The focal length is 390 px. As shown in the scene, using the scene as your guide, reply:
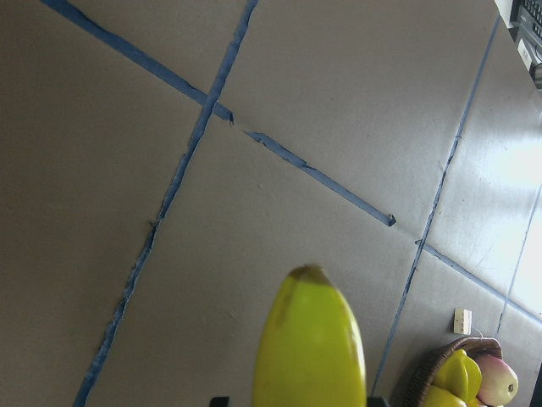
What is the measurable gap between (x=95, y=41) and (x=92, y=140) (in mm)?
67

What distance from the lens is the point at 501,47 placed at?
0.652 metres

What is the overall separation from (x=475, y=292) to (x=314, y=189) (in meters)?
0.476

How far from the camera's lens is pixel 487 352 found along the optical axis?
0.718 m

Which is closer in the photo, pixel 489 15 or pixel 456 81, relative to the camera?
pixel 456 81

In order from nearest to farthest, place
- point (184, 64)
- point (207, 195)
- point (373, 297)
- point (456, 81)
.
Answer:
point (184, 64) → point (207, 195) → point (373, 297) → point (456, 81)

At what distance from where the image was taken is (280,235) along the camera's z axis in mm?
400

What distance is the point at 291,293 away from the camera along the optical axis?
137 mm

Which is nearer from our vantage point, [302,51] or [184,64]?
[184,64]

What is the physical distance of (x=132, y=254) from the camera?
0.306 metres

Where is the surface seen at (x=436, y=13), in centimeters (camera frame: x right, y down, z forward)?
(21.8, -25.4, 51.8)

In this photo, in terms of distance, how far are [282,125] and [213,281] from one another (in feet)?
0.528

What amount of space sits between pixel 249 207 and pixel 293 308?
0.240 metres

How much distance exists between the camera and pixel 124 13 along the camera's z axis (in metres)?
0.277

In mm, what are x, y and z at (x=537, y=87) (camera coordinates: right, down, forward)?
(531, -236, 782)

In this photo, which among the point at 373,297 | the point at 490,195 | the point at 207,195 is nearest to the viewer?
the point at 207,195

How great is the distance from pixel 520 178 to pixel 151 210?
2.476 feet

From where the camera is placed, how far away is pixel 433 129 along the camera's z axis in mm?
552

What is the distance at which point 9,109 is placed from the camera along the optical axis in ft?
0.798

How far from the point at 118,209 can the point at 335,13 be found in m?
0.291

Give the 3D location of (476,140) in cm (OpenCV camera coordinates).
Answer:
(33.3, -10.6, 63.9)

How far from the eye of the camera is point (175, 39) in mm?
303

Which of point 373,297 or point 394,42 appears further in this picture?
point 373,297
